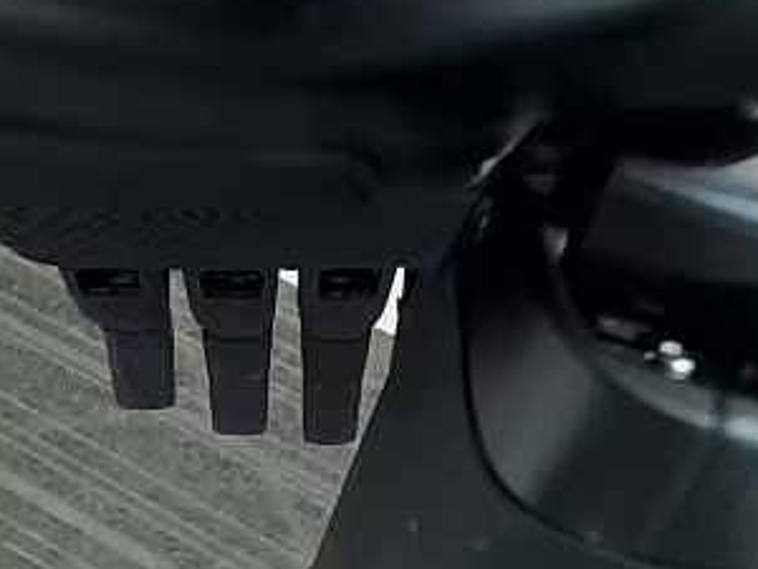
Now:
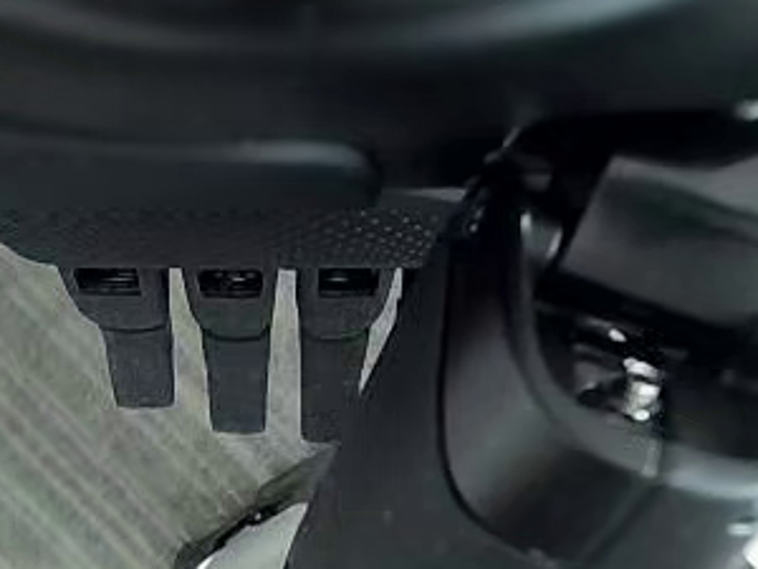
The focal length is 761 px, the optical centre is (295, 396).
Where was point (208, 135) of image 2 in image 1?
on the gripper
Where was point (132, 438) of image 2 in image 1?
out of view
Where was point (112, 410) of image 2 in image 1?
out of view
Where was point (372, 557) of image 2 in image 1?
on the gripper
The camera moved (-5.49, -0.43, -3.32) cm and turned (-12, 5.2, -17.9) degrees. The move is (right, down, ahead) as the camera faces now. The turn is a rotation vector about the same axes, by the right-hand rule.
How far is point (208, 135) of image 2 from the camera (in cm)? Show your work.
In image 1: it moves with the camera, so can't triangulate
Depth ≈ 5.5 cm
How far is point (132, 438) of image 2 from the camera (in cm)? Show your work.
In image 1: out of view, so can't triangulate
Depth ≈ 59.4 cm
